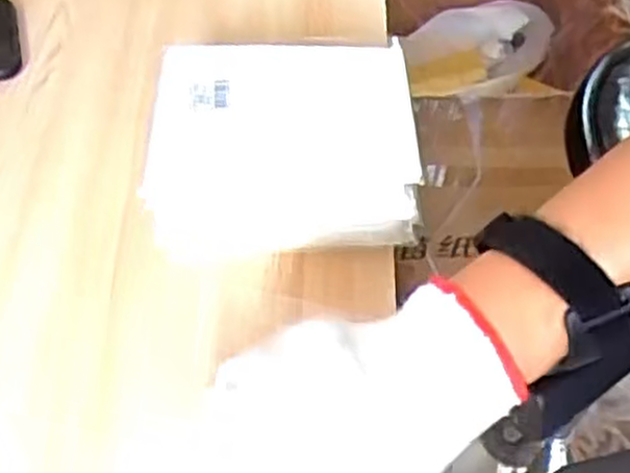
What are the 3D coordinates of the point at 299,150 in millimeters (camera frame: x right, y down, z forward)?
(-9, -47, 457)

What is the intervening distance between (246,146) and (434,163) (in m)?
0.75

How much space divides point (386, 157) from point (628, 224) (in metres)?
0.16

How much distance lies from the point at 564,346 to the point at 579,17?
3.411ft

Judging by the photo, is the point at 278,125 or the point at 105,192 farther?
the point at 105,192

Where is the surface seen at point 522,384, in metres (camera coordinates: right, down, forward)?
(0.083, 0.059, 0.327)

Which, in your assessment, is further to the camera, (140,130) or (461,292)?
(140,130)

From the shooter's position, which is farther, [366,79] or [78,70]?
[78,70]

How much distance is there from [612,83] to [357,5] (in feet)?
0.95

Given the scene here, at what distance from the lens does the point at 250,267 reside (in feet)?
1.57

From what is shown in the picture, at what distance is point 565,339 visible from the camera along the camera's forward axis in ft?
1.07

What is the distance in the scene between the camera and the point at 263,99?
45.4cm

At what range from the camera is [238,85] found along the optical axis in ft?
1.50

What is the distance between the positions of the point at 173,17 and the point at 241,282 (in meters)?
0.23

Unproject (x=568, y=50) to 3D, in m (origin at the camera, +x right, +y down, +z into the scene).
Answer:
(0.401, -0.295, 1.293)

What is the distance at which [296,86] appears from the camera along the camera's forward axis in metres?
0.46

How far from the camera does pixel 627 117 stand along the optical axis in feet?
2.44

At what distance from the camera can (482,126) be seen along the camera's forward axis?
1103 mm

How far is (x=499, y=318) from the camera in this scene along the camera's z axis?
0.32m

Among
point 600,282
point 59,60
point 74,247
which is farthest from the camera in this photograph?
point 59,60

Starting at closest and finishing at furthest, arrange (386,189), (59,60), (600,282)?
(600,282) → (386,189) → (59,60)

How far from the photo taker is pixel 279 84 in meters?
0.46

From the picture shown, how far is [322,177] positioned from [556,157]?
2.618ft
